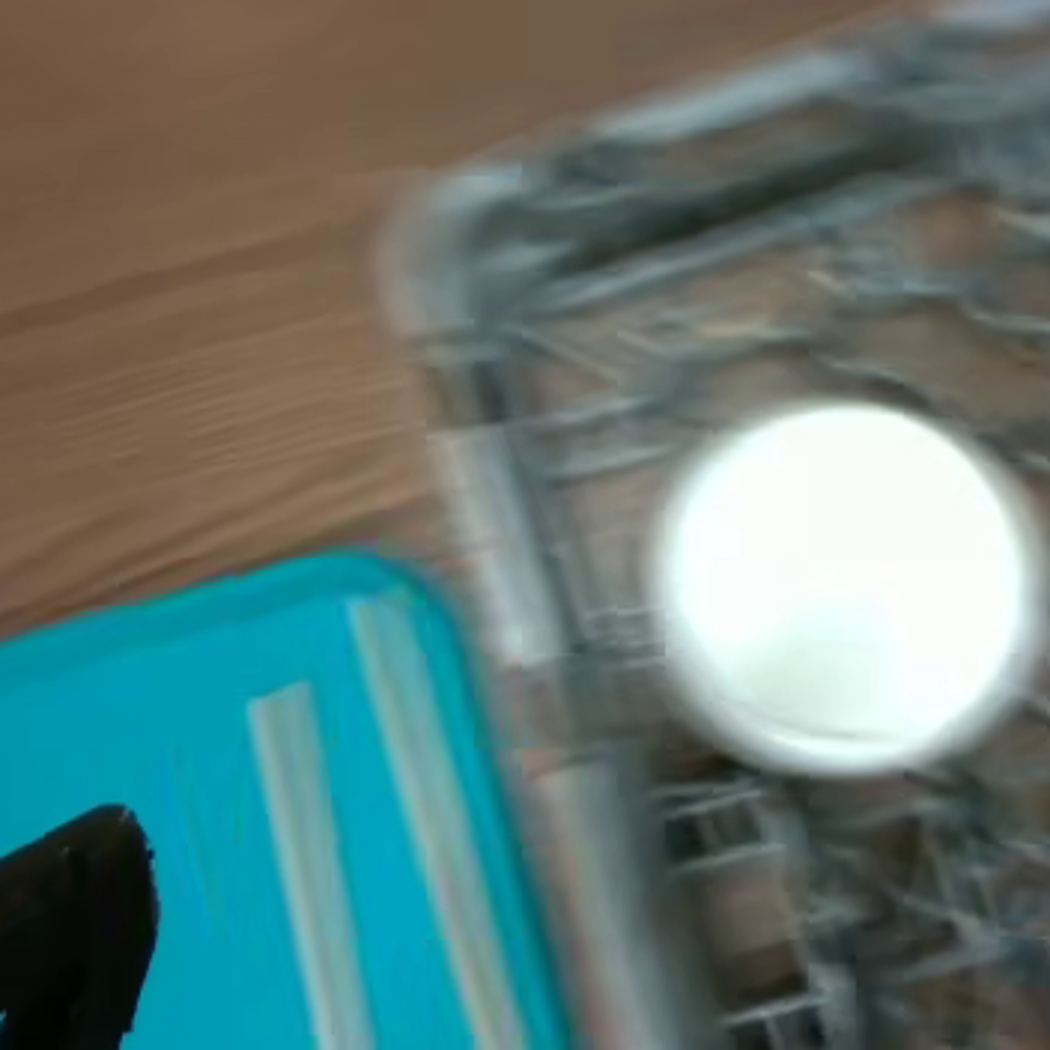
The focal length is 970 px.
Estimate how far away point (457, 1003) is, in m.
0.347
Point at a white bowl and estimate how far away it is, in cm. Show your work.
Pixel: (848, 583)
Endpoints: (822, 405), (879, 773)
Size in pixels = sqrt((879 - 822)**2 + (773 - 405)**2) = 372 px
Physical size ~ 9.8 cm
Distance from the camera = focal length * physical size / size in pixels = 970 * 9.8 / 372 = 25.6 cm
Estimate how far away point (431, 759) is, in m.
0.356
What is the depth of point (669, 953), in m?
0.298
